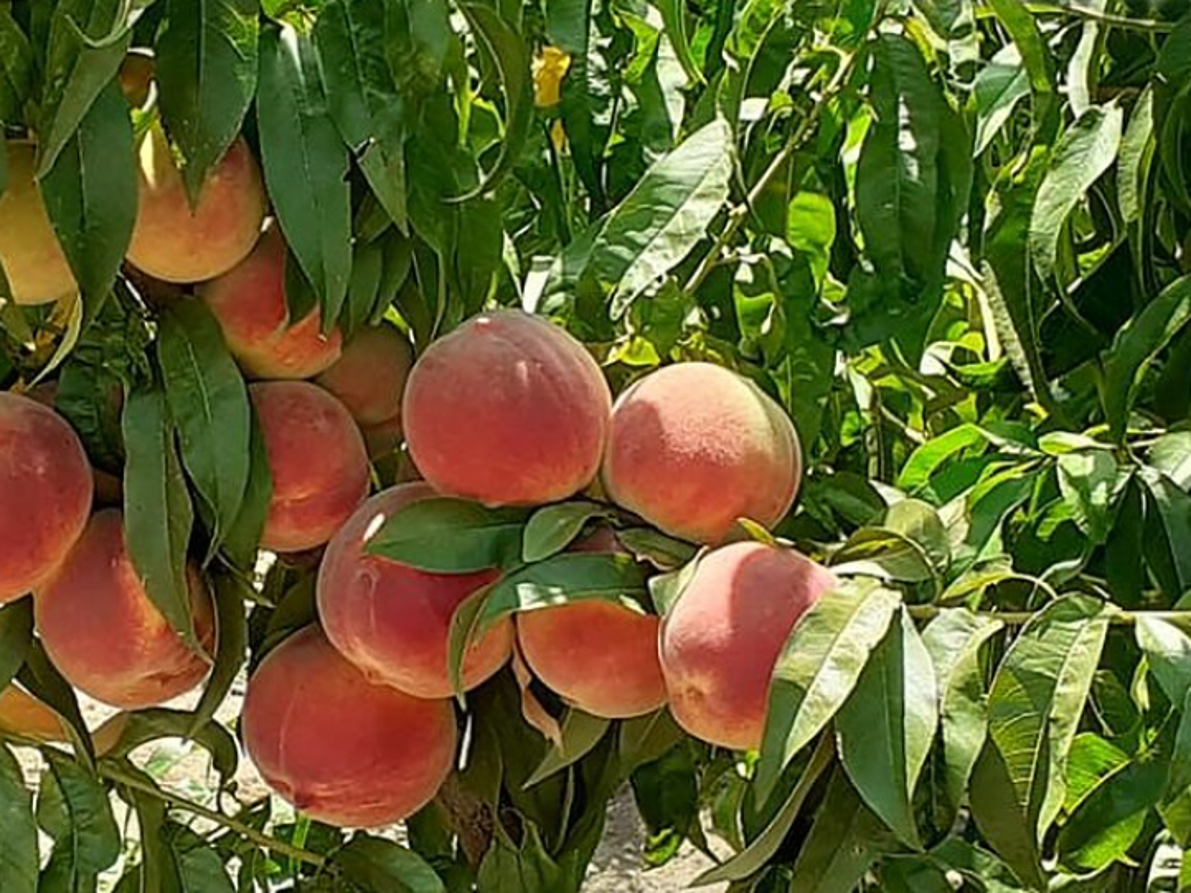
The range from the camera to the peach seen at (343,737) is 138.6 cm.
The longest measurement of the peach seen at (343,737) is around 8.5 cm.
